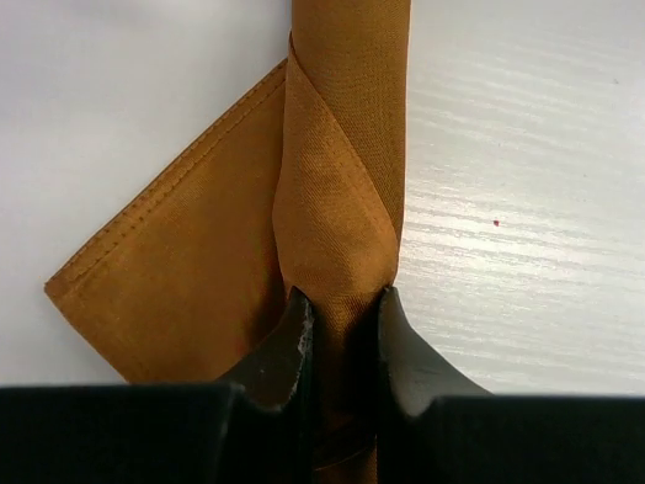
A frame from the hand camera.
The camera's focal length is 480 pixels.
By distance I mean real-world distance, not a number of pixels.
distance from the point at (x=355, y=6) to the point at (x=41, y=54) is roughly 4 in
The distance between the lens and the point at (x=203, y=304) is 6 in.
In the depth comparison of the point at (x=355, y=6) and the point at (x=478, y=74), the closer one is the point at (x=355, y=6).
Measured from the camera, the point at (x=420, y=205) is 6 in away.
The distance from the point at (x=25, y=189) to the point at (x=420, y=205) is 5 in.
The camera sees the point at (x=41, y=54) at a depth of 7 in.
